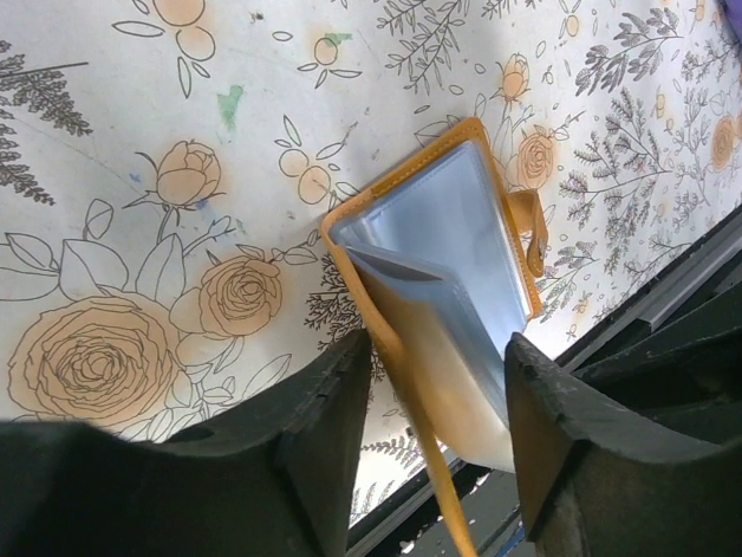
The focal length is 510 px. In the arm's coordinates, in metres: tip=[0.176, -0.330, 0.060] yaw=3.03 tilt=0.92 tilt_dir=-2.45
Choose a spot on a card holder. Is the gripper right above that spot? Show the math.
Card holder: at (409, 347)
Where the gripper would land: (434, 342)
Offset right in the picture ≈ -0.011 m
Offset up in the picture ≈ 0.002 m
Picture right, in the arm's axes = (cos(yaw), sin(yaw)) = (cos(3.03), sin(3.03)) = (-0.994, 0.111)
Picture up, in the arm's axes = (-sin(yaw), cos(yaw)) = (-0.111, -0.994)
Move = offset right × picture right + offset up × picture up = -0.011 × (-0.994, 0.111) + 0.002 × (-0.111, -0.994) = (0.011, -0.003) m
New position = tip + move = (0.176, -0.330) + (0.011, -0.003) = (0.187, -0.333) m
Length of the move = √(0.011² + (-0.003)²) = 0.011 m
Lined up (within 0.02 m)? 0.011 < 0.02, so yes
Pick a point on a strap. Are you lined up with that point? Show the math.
Strap: at (525, 199)
Where the gripper would land: (434, 342)
Offset right in the picture ≈ 0.086 m
Offset up in the picture ≈ 0.033 m
Picture right, in the arm's axes = (cos(yaw), sin(yaw)) = (cos(3.03), sin(3.03)) = (-0.994, 0.111)
Picture up, in the arm's axes = (-sin(yaw), cos(yaw)) = (-0.111, -0.994)
Move = offset right × picture right + offset up × picture up = 0.086 × (-0.994, 0.111) + 0.033 × (-0.111, -0.994) = (-0.089, -0.023) m
New position = tip + move = (0.176, -0.330) + (-0.089, -0.023) = (0.087, -0.353) m
Length of the move = √((-0.089)² + (-0.023)²) = 0.092 m
Lined up (within 0.02 m)? 0.092 ≥ 0.02, so no
